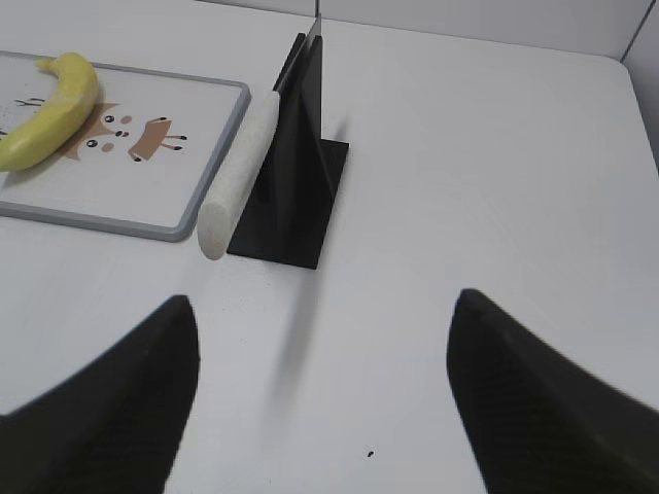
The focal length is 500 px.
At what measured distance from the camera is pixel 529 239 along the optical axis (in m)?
0.443

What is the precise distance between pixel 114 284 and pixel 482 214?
1.048 ft

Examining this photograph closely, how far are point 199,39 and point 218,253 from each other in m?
0.433

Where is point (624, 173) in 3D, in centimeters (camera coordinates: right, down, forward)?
(28.7, -5.3, 49.8)

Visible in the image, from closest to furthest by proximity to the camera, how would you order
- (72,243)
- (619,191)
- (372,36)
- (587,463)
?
(587,463), (72,243), (619,191), (372,36)

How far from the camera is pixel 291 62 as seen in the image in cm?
38.7

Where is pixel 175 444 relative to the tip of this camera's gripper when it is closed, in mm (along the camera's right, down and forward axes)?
(-31, 19, -16)

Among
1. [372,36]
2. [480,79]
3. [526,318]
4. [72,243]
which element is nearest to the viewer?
[526,318]

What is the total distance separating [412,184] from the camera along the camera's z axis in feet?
1.578

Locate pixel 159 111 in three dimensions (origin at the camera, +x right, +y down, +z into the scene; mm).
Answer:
(-180, -122, 531)

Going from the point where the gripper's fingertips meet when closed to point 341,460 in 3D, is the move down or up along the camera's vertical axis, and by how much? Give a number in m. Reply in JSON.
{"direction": "down", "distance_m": 0.123}

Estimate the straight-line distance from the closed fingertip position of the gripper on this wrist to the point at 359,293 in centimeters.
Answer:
28.4

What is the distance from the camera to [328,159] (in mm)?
494

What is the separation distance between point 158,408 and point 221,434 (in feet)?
0.862

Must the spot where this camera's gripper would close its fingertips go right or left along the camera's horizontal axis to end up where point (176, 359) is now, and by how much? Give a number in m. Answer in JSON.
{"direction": "left", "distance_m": 0.030}

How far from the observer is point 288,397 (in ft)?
1.147

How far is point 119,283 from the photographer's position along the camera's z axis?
404 millimetres

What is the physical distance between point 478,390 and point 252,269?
1.070ft

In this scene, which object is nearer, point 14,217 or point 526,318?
point 526,318

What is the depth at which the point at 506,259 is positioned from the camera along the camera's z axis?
42.8 cm

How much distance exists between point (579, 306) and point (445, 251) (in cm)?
11.1

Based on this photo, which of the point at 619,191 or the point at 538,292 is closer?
the point at 538,292

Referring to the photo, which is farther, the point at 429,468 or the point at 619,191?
the point at 619,191

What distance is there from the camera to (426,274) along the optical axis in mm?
417

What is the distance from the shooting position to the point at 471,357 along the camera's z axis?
0.351 ft

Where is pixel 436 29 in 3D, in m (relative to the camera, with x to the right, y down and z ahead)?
(0.134, -0.254, 0.649)

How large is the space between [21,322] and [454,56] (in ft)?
1.738
